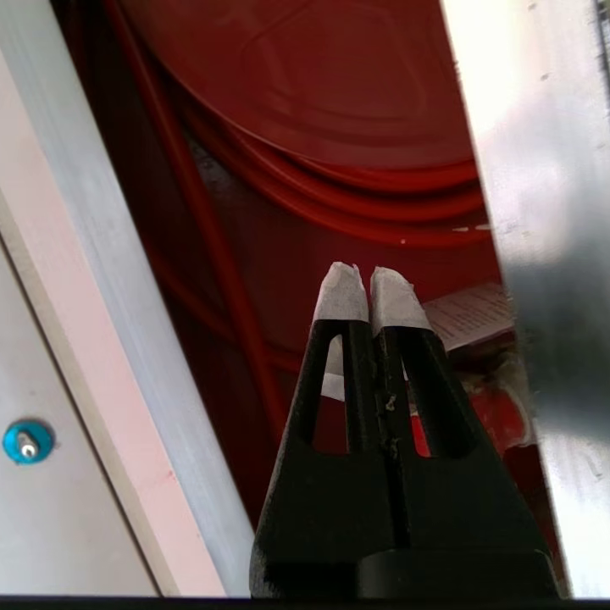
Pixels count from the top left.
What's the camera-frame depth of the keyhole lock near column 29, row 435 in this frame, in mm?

roughly 579 millimeters

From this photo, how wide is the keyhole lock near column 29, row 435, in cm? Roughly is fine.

roughly 5 centimeters

